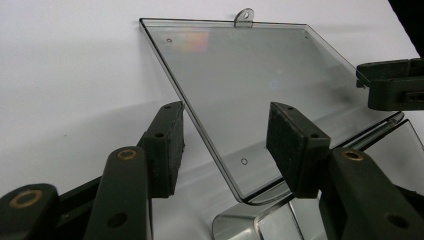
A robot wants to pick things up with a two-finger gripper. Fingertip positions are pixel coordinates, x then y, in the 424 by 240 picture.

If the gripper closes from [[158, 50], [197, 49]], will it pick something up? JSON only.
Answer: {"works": false, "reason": "misses"}

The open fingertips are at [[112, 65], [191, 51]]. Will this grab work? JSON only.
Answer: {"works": true}

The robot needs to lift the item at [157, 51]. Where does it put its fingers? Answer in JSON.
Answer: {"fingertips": [[135, 67], [177, 56]]}

